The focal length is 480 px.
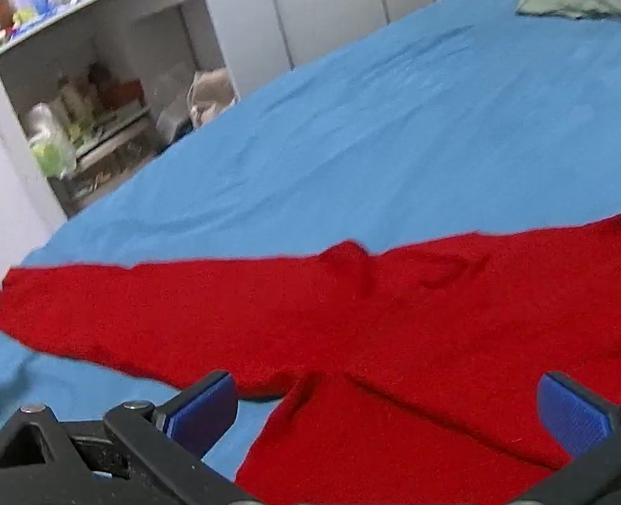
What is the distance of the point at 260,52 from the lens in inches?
37.89

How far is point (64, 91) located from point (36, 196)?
10.48 inches

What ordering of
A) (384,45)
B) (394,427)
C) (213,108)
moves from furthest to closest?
(213,108), (384,45), (394,427)

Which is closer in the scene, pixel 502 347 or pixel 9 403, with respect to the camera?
pixel 502 347

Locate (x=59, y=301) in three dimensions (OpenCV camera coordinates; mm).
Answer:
(-252, 46, 427)

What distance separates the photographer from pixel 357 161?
510 millimetres

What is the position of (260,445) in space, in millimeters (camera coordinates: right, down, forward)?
(-30, 105, 248)

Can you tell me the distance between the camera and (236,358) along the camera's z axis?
0.309m

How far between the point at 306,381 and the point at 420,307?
91 millimetres

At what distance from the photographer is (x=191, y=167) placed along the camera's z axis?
60.0cm

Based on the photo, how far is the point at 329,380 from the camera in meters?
0.277

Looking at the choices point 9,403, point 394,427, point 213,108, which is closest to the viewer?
point 394,427

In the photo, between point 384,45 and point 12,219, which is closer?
point 384,45

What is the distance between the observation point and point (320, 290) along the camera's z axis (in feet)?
1.139

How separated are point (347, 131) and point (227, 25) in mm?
489

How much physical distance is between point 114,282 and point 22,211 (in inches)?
35.64

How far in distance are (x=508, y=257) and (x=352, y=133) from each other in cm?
30.7

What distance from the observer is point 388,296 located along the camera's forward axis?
12.82 inches

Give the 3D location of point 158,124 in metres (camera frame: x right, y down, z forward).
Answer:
(-0.406, -0.331, 1.177)

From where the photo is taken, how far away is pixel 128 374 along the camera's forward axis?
33.2 cm

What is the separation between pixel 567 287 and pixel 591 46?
2.148ft

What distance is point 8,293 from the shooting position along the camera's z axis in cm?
45.9

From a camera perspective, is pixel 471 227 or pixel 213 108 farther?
pixel 213 108
